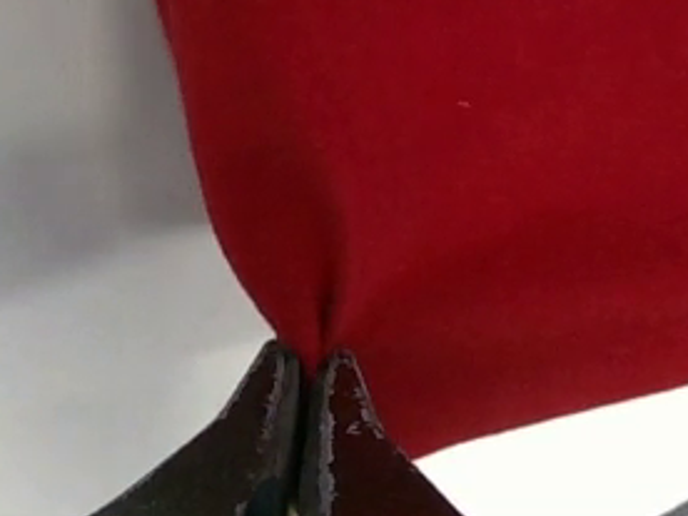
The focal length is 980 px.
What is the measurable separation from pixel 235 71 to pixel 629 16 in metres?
0.092

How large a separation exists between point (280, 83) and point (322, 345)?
50mm

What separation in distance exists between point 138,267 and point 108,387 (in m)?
0.028

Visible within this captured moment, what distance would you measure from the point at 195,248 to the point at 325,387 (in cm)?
9.6

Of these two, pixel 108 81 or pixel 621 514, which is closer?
pixel 108 81

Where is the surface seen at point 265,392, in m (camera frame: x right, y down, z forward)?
(-0.010, 0.016, 0.120)

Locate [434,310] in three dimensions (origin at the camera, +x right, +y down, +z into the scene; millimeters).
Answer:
(18, 10, 188)

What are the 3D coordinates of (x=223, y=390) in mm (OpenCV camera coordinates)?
(-28, 31, 229)

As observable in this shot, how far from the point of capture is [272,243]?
0.163 m

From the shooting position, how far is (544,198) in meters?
0.201

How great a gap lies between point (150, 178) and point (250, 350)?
2.03 inches

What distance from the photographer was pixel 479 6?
0.197 meters

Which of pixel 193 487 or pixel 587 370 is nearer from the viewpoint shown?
pixel 193 487

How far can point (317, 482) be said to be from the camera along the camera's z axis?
9.2cm

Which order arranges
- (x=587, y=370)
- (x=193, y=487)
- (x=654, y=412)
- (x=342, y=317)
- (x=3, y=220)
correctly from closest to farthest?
(x=193, y=487) → (x=342, y=317) → (x=3, y=220) → (x=587, y=370) → (x=654, y=412)

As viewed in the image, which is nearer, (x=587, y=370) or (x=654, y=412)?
(x=587, y=370)

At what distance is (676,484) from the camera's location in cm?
36.9

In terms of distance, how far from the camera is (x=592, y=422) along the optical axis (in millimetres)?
321

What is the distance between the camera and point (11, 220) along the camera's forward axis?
0.185 meters

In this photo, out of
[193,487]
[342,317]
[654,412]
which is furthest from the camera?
[654,412]

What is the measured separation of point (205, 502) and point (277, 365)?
1.83 inches

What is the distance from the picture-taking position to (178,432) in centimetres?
22.6

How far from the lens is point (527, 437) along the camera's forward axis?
0.304 m
